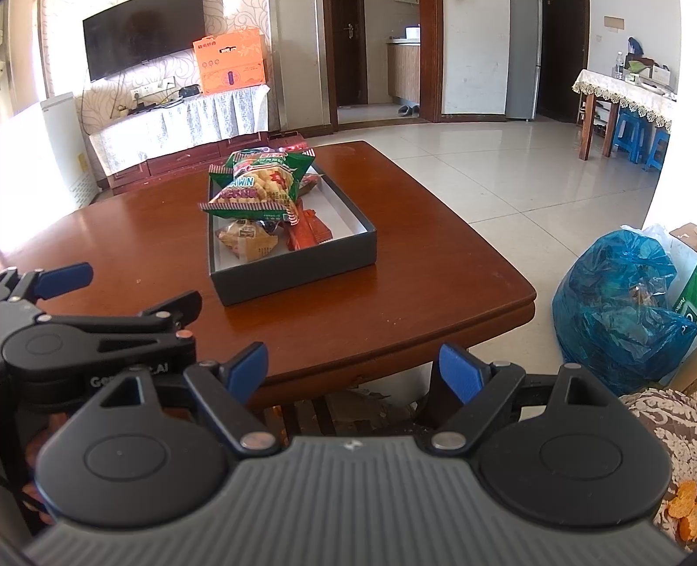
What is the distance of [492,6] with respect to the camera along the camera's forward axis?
199.1 centimetres

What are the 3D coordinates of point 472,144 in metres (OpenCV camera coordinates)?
(0.918, -1.018, 2.148)

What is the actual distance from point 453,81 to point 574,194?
1.632 meters

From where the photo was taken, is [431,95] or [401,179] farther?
[431,95]

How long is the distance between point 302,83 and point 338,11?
1669mm

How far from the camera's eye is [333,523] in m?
0.042

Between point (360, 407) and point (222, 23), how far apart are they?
2473mm

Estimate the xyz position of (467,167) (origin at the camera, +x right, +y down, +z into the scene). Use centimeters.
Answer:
(71.3, -68.7, 178.3)

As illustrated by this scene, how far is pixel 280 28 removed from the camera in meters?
1.756

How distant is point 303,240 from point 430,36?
9.400ft

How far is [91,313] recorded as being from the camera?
1.002ft

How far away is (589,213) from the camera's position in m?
1.355

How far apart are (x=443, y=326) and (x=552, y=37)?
497.3cm

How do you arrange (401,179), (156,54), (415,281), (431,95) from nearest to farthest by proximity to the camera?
(415,281)
(401,179)
(156,54)
(431,95)

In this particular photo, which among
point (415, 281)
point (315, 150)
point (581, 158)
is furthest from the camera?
point (581, 158)

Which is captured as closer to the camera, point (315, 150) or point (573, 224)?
point (315, 150)

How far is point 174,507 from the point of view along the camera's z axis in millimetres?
39

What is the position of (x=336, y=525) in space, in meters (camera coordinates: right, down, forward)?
(-0.002, 0.039, 0.041)

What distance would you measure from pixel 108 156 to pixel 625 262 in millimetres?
2582

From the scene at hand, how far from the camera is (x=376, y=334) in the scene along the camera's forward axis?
267 mm

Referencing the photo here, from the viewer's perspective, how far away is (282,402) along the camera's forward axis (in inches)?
9.82

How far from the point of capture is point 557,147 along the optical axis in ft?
7.242

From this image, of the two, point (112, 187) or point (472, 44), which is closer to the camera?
point (112, 187)
